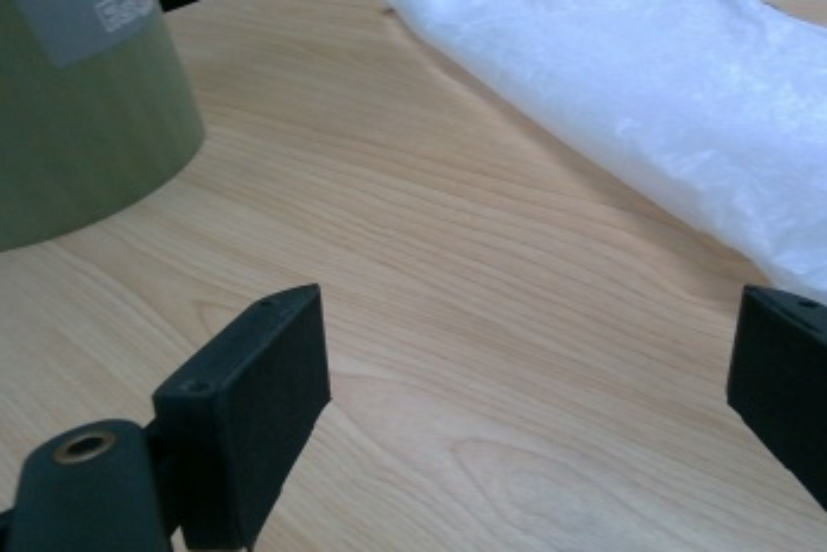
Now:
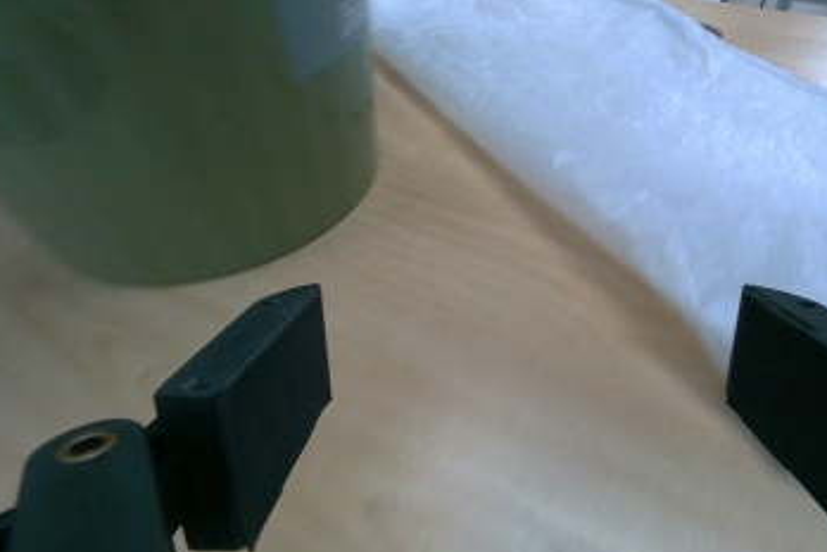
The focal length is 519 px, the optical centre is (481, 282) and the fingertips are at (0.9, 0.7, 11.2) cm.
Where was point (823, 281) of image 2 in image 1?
out of view
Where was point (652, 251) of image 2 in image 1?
[720, 202]
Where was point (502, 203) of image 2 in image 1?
[563, 175]
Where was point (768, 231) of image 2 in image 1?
out of view
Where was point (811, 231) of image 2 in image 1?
out of view
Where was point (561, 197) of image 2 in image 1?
[625, 160]
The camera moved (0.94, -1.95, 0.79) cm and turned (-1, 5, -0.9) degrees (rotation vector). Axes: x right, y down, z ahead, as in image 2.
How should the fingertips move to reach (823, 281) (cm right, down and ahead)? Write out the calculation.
In image 1: out of view, so can't triangulate
Depth ≈ 19.0 cm
Right of the camera ≈ 12.7 cm
Down from the camera ≈ 0.0 cm
Offset = (right, down, depth) − fingertips = (12.7, 0.0, 19.0) − (0.9, 0.7, 11.2) = (11.8, -0.7, 7.8) cm
Between the fingers? no
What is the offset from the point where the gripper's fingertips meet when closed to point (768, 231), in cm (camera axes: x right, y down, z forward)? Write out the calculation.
In image 1: out of view, so can't triangulate
Depth ≈ 21.1 cm
Right of the camera = (x − centre x) × depth ÷ focal length = (768 − 481) × 21.1 ÷ 519 = 11.7 cm
Down from the camera = (y − centre y) × depth ÷ focal length = (231 − 282) × 21.1 ÷ 519 = -2.1 cm
Offset = (right, down, depth) − fingertips = (11.7, -2.1, 21.1) − (0.9, 0.7, 11.2) = (10.8, -2.8, 9.9) cm
Between the fingers? no
